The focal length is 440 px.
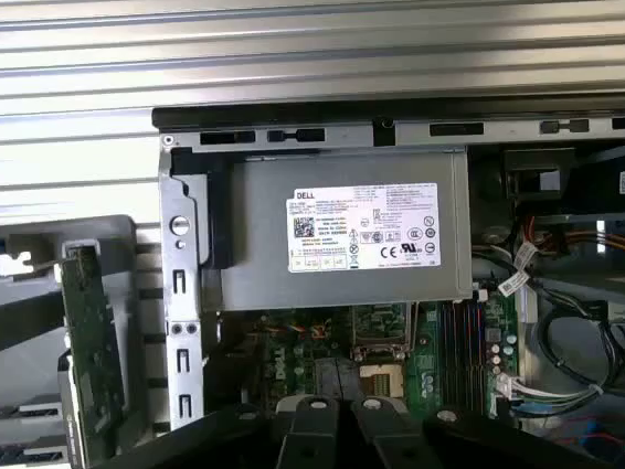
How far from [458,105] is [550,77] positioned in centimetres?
22.4

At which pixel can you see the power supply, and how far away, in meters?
(338, 246), 0.223 meters

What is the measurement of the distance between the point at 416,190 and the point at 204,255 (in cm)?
11.1

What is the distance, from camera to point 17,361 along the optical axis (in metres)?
0.36

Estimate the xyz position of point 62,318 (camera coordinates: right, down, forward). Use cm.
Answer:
(-21.2, 7.1, 36.3)

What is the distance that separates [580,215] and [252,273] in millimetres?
215

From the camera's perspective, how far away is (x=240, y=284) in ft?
0.72

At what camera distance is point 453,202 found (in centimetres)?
22.5

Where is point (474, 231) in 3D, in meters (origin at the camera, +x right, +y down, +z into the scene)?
(0.140, -0.003, 0.380)

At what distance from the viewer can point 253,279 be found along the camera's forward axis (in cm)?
22.1

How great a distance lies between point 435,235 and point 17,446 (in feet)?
1.27

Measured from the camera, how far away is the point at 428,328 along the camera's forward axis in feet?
1.21

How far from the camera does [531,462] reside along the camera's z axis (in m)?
0.09

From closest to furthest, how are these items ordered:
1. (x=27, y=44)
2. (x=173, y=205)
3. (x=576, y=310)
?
(x=173, y=205), (x=576, y=310), (x=27, y=44)

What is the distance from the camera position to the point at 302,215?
0.22 m

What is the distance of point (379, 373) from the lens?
1.206 feet

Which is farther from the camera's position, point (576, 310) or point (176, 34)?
point (176, 34)

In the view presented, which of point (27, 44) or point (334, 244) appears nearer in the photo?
point (334, 244)
